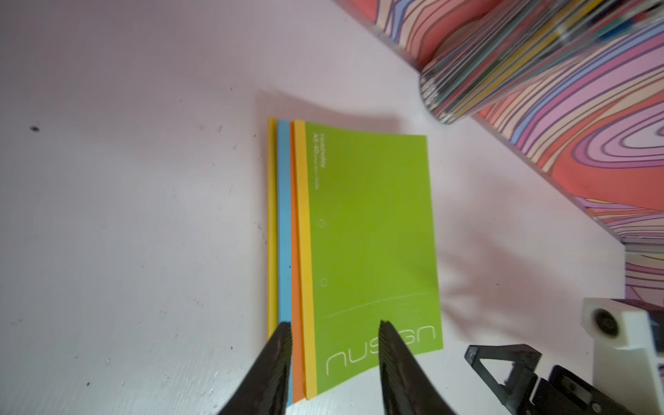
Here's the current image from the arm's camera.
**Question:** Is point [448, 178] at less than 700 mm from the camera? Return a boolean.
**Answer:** true

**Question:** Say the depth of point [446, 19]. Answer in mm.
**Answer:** 281 mm

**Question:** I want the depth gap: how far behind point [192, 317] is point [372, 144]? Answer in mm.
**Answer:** 50 mm

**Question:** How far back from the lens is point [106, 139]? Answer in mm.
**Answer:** 166 mm

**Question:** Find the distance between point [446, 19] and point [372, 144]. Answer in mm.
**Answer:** 189 mm

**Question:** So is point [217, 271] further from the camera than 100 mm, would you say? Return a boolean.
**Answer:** true

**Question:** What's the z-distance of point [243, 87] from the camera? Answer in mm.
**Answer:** 211 mm

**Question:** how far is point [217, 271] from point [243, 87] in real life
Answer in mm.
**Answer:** 153 mm

